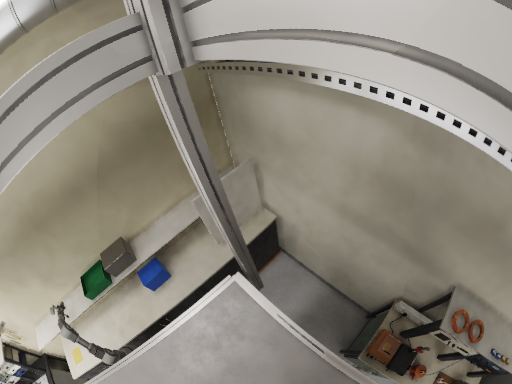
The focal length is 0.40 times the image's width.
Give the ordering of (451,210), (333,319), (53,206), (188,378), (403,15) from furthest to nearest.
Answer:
(333,319)
(53,206)
(451,210)
(188,378)
(403,15)

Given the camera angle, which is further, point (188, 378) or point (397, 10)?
point (188, 378)

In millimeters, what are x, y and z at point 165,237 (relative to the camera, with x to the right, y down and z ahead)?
(-833, 419, 1709)

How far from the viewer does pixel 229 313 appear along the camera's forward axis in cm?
72.0

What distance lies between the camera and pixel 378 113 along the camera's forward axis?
2.490 ft

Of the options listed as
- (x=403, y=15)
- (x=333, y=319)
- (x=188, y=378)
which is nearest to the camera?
(x=403, y=15)

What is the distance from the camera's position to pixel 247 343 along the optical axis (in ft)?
2.050

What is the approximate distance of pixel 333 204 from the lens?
4.617 feet

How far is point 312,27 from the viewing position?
89 mm

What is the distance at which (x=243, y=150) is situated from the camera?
1.930 meters

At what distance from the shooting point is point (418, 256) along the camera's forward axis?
3.234 feet

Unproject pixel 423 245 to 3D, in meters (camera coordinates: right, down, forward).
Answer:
(1.028, 0.328, 0.917)

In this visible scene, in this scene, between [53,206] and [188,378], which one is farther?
[53,206]

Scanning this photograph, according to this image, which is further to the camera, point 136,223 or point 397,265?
point 136,223

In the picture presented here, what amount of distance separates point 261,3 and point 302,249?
2422 millimetres

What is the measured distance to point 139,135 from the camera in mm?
1385

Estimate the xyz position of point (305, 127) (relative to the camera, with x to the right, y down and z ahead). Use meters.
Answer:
(0.302, -0.393, 1.170)

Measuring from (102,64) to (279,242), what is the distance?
277.8 centimetres

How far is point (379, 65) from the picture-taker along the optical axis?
77 mm

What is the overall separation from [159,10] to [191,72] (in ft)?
5.154

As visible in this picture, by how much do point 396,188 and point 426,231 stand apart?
1.103 feet

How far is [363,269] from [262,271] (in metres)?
1.499

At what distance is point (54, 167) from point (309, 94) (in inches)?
70.66
